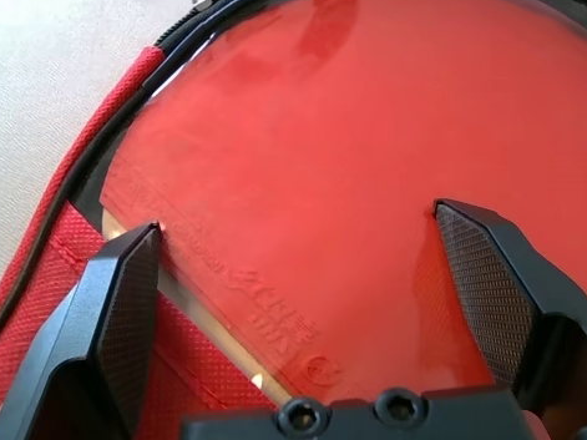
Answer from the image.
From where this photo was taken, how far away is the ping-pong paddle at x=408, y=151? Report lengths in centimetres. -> 13.4
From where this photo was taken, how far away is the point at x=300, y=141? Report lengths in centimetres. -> 13.4
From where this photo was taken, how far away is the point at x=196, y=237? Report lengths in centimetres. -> 12.5
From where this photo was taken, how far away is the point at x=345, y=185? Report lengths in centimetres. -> 13.1
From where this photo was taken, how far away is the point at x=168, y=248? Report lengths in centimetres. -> 12.5
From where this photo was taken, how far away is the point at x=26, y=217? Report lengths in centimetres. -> 13.6
